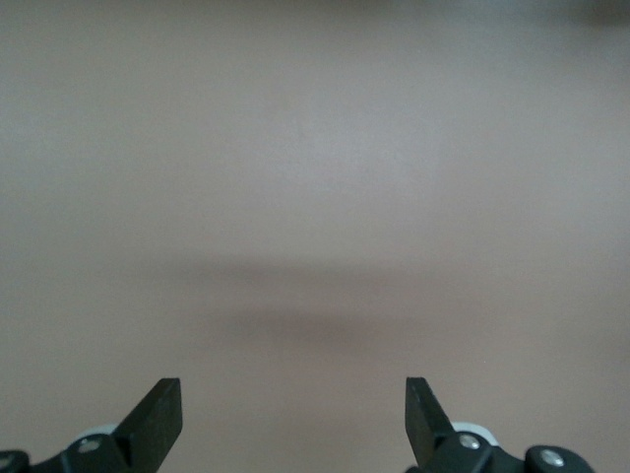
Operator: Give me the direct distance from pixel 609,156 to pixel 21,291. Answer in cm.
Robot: Straight line: 85 centimetres.
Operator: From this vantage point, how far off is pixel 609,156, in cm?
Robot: 52 centimetres, roughly.
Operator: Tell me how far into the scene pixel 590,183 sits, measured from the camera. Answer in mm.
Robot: Looks like 528 millimetres.
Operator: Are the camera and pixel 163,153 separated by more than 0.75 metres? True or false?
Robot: False
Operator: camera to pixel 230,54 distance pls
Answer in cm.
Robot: Looks like 51 centimetres.
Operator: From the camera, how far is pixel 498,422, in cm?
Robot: I'd estimate 56 centimetres.
